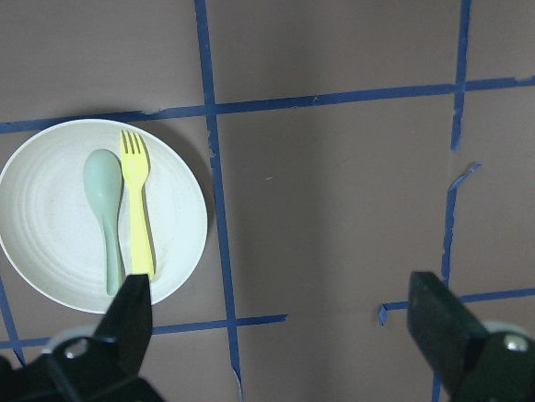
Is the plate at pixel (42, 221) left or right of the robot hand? Left.
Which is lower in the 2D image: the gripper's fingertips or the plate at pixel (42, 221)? The gripper's fingertips.
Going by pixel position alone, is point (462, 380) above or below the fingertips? Below.
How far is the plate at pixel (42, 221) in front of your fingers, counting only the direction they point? Roughly 10 inches.
